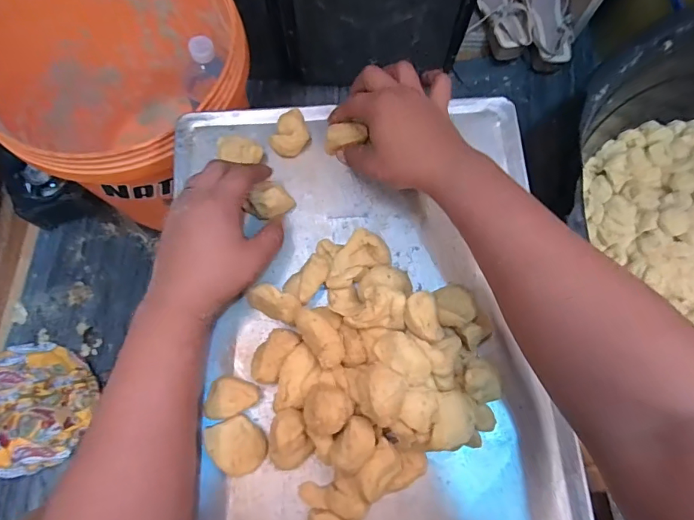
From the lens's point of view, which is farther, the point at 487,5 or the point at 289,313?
the point at 487,5

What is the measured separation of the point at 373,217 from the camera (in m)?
0.420

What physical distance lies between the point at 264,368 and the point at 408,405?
0.118 m

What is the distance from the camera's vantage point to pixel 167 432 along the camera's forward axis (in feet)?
0.990

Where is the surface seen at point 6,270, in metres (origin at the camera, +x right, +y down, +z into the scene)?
(-0.572, 0.018, 0.760)

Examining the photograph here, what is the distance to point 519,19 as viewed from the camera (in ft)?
2.689

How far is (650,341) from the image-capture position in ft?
0.830

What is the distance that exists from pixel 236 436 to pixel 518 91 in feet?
2.580

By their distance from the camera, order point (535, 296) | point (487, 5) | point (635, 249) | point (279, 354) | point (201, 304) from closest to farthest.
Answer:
point (535, 296) → point (201, 304) → point (279, 354) → point (635, 249) → point (487, 5)

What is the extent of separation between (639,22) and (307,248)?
0.720 m

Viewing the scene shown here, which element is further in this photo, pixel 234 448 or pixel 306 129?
pixel 306 129

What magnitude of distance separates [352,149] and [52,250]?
61.9 cm

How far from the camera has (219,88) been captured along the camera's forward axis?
1.611 ft

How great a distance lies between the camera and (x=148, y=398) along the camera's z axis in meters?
0.303

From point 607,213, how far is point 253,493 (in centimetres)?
68.4

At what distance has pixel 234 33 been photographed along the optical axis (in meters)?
0.502

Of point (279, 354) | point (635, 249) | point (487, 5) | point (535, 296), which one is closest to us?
point (535, 296)

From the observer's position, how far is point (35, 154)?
0.463 m

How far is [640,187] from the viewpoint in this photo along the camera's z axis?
0.745m

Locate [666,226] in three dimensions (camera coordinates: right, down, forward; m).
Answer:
(0.510, -0.054, 0.722)

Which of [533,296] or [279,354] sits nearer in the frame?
[533,296]

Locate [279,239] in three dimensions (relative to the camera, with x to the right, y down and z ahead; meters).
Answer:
(-0.057, -0.017, 0.379)

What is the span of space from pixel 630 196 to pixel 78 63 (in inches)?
34.35
